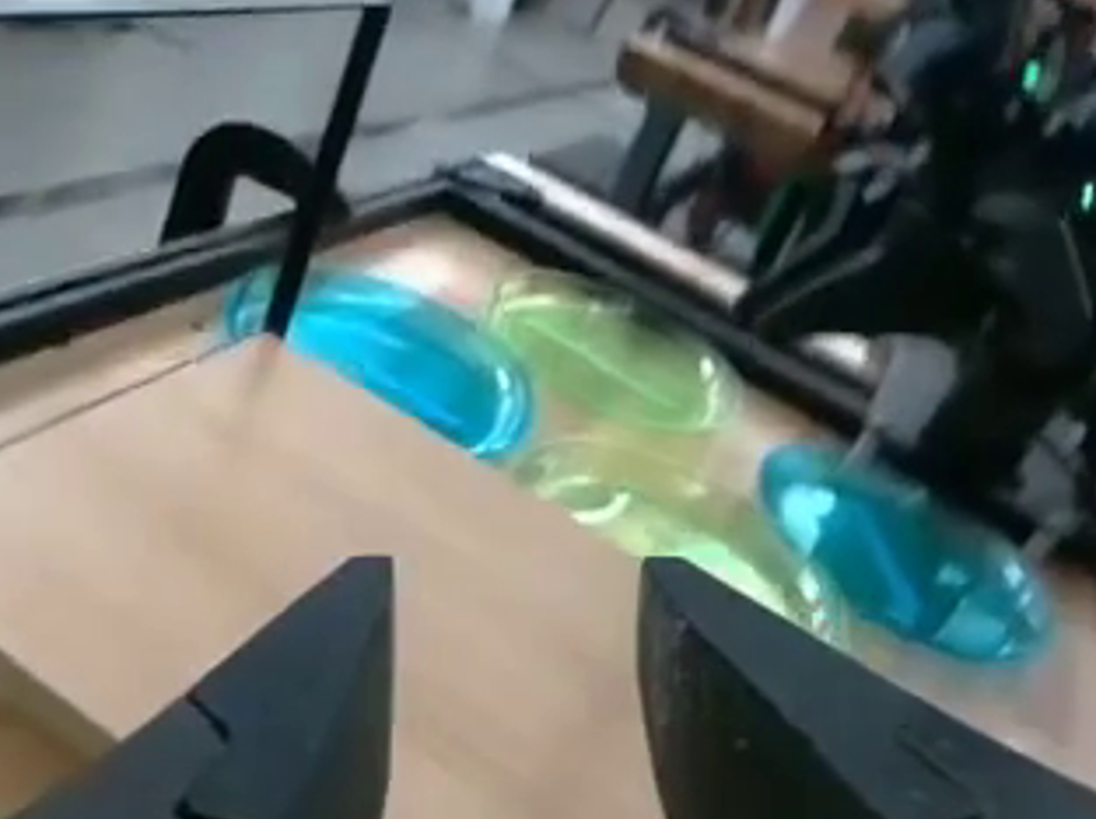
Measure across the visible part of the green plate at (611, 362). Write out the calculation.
Physical size ~ 15.2 cm
Edges: (491, 302), (734, 412)
Apparent size = sqrt((734 - 491)**2 + (412 - 302)**2) = 267 px
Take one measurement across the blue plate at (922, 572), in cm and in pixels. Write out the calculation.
Physical size ~ 15.0 cm
Edges: (760, 493), (1049, 628)
Apparent size = sqrt((1049 - 760)**2 + (628 - 493)**2) = 319 px
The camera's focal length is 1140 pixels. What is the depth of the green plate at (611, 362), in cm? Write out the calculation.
Depth = focal length * physical size / apparent size = 1140 * 15.2 / 267 = 64.9 cm
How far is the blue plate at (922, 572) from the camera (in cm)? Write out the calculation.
Depth = focal length * physical size / apparent size = 1140 * 15.0 / 319 = 53.6 cm
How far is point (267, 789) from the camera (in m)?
0.06
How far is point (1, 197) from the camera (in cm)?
237.3
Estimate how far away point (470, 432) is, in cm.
53.2
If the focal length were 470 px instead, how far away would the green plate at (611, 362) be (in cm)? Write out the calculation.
Depth = focal length * physical size / apparent size = 470 * 15.2 / 267 = 26.8 cm
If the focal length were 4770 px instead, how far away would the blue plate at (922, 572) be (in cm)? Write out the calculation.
Depth = focal length * physical size / apparent size = 4770 * 15.0 / 319 = 224.3 cm
